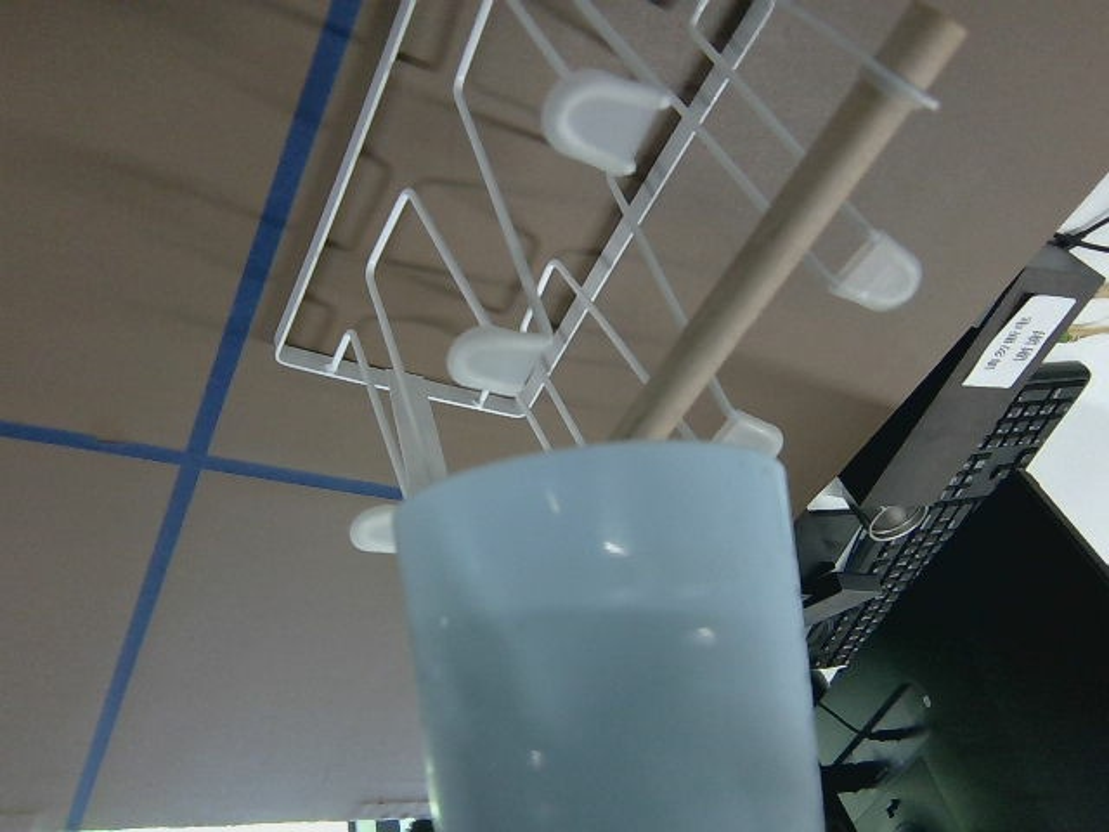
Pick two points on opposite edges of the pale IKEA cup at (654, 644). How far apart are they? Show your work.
Physical span ≈ 5.8 cm
Edges: (418, 670), (801, 628)
Apparent span = sqrt((801 - 418)^2 + (670 - 628)^2) = 385 px
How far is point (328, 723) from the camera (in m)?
0.596
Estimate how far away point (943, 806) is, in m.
0.589
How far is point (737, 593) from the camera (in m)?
0.111
